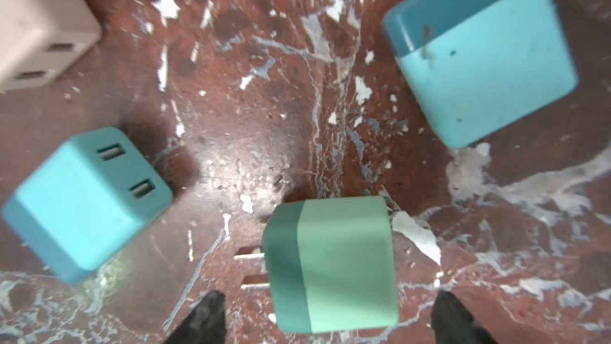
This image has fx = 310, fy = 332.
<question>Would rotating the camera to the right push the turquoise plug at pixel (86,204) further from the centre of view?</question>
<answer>Yes</answer>
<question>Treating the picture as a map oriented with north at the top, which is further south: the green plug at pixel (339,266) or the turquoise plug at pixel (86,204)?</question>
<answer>The green plug</answer>
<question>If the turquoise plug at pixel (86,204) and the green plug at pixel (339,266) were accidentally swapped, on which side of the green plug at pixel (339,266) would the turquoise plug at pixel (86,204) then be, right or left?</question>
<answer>Right</answer>
